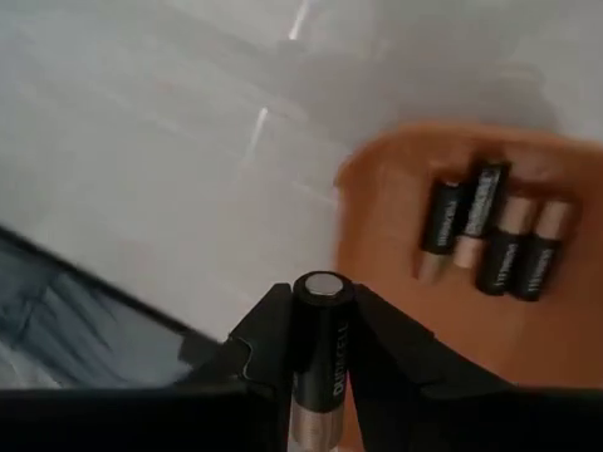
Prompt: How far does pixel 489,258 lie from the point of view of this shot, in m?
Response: 0.174

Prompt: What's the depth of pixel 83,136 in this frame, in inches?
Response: 8.8

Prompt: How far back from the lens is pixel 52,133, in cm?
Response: 22.9

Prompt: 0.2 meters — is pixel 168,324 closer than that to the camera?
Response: no

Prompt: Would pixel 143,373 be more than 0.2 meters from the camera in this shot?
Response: yes

